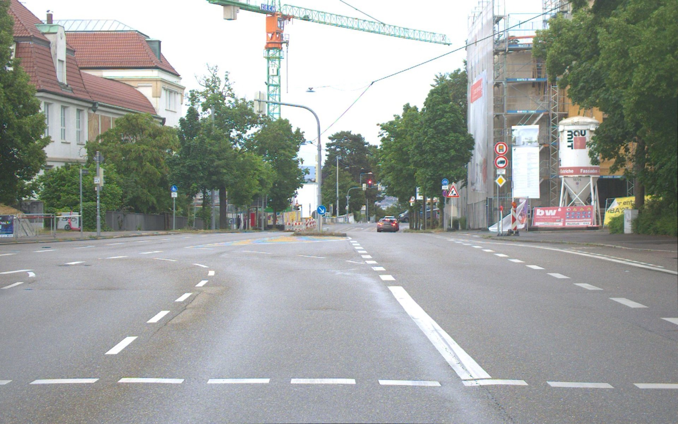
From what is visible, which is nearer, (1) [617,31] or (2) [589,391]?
(2) [589,391]

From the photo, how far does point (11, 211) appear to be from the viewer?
2108 inches

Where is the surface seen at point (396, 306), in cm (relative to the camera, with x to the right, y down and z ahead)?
(84, 139, 1709)

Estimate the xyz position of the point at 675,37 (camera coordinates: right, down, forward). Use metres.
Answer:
(11.12, -5.52, 39.69)

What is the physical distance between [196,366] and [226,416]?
2.46m

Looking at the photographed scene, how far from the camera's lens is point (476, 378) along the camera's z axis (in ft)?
33.5

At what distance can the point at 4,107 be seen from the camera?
57.6 metres

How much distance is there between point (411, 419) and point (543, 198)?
228 ft

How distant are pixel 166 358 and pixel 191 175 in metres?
67.1

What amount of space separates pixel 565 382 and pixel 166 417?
12.1 feet

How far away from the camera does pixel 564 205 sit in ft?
233

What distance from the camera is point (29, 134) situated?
2365 inches

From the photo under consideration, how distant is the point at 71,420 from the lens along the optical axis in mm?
8040

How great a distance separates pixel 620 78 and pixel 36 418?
117ft

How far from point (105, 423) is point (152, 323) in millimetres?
6537

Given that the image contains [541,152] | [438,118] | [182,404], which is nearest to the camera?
[182,404]

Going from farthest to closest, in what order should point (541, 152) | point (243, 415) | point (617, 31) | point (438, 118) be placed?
1. point (438, 118)
2. point (541, 152)
3. point (617, 31)
4. point (243, 415)

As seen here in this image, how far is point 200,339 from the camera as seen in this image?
42.0 ft

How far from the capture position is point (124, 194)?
68.1 metres

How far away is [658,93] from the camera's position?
39041 millimetres

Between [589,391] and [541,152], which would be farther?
[541,152]

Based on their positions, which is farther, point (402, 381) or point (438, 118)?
point (438, 118)

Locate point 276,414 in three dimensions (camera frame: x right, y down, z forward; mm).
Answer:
(-414, 1417, 8330)
